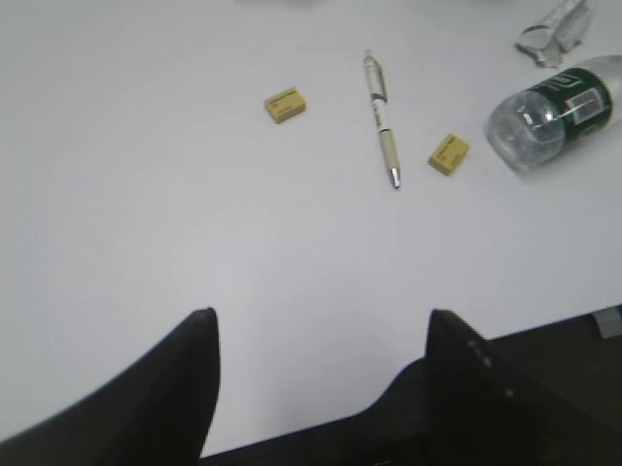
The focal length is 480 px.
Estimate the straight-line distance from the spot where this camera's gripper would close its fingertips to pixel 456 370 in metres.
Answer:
0.04

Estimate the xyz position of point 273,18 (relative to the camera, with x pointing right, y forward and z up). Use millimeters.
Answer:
(-37, 472, 193)

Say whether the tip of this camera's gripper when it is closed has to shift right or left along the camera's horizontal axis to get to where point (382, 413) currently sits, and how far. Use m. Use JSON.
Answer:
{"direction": "right", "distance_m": 0.046}

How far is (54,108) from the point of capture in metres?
0.42

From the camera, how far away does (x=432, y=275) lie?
0.37 meters

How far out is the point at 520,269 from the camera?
374 millimetres

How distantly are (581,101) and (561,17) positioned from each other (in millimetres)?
113

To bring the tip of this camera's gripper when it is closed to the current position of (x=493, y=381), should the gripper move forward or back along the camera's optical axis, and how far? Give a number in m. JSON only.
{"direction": "back", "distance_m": 0.036}

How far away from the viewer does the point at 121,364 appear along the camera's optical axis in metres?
0.33

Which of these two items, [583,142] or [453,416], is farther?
[583,142]

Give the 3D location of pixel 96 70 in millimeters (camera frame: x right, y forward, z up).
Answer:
(-194, 437, 131)

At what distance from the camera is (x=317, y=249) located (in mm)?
373

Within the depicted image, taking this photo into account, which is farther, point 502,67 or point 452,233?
point 502,67

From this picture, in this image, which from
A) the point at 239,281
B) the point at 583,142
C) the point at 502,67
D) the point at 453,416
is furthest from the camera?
the point at 502,67

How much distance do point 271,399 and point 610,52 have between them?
0.45 m

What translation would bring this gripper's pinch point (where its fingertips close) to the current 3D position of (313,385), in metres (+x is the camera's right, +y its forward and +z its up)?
(-0.001, 0.210, -0.086)

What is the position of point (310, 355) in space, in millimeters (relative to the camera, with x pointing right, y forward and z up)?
(0, 339, -100)

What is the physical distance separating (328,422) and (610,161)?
327mm

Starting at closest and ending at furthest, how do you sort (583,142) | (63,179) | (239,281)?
(239,281), (63,179), (583,142)

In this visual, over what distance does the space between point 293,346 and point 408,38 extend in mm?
314

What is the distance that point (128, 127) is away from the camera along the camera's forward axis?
1.355ft

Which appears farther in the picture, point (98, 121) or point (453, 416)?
point (98, 121)

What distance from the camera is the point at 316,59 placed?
1.486 feet

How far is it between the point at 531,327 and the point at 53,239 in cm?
36.4

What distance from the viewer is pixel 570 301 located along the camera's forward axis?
36.6 cm

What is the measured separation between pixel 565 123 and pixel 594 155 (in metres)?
0.07

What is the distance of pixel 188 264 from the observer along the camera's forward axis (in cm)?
36.4
